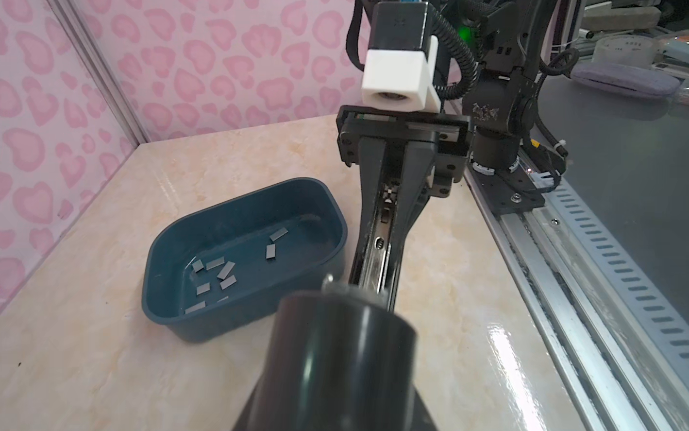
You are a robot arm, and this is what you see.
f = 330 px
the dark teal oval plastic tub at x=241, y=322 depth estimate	15 inches
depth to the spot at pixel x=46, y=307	18 inches
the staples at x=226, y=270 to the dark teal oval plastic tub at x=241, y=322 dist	3 inches
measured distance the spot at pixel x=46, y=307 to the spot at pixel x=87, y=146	14 inches
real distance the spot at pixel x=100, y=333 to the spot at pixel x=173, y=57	22 inches
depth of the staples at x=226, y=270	18 inches
